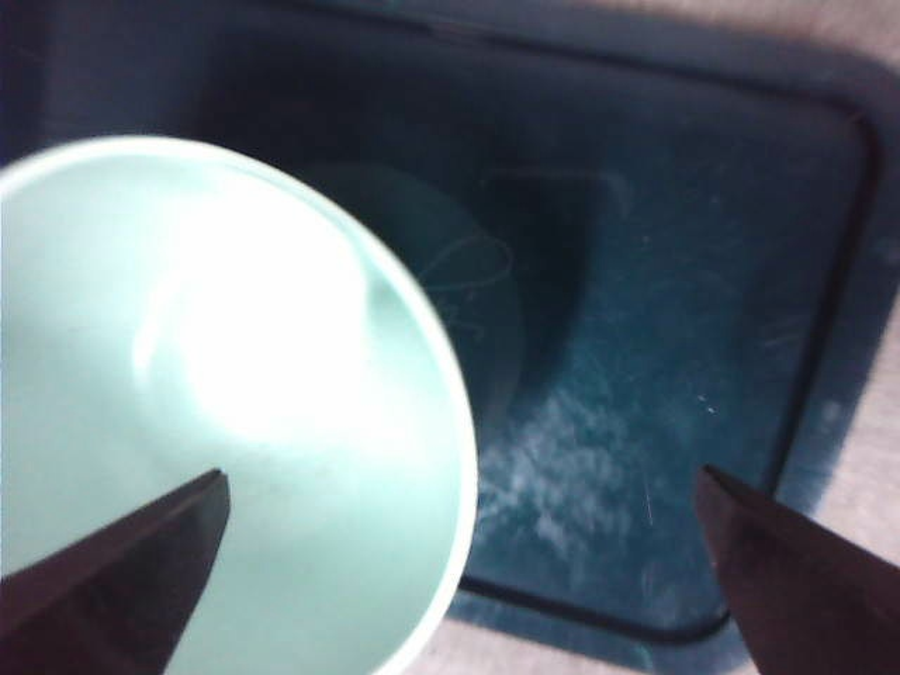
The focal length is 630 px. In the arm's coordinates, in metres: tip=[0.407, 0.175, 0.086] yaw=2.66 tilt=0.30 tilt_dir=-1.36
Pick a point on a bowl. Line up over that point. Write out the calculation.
Bowl: pixel (213, 381)
Where the gripper would land: (466, 487)
Gap right in the image ~ -0.080 m
Gap up in the image ~ 0.008 m
Image right, in the arm's axes = (cos(yaw), sin(yaw)) = (cos(2.66), sin(2.66)) = (-0.886, 0.463)
Image up, in the arm's axes = (-sin(yaw), cos(yaw)) = (-0.463, -0.886)
Move = gap right * image right + gap up * image up = -0.080 * (-0.886, 0.463) + 0.008 * (-0.463, -0.886) = (0.067, -0.044) m
Goal = tip + move = (0.407, 0.175) + (0.067, -0.044) = (0.474, 0.131) m
Distance to move = sqrt(0.067**2 + (-0.044)**2) = 0.080 m
Already lined up (within 0.02 m)? 0.080 >= 0.02, so no
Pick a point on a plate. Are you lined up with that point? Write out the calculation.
Plate: pixel (338, 464)
Where the gripper would land: (466, 487)
Gap right in the image ~ -0.044 m
Gap up in the image ~ -0.014 m, ignoring height (the point only appears above the landing spot because of the viewpoint)
Image right, in the arm's axes = (cos(yaw), sin(yaw)) = (cos(2.66), sin(2.66)) = (-0.886, 0.463)
Image up, in the arm's axes = (-sin(yaw), cos(yaw)) = (-0.463, -0.886)
Move = gap right * image right + gap up * image up = -0.044 * (-0.886, 0.463) + (-0.014) * (-0.463, -0.886) = (0.045, -0.008) m
Goal = tip + move = (0.407, 0.175) + (0.045, -0.008) = (0.452, 0.167) m
Distance to move = sqrt(0.045**2 + (-0.008)**2) = 0.046 m
Lined up (within 0.02 m)? 0.046 >= 0.02, so no
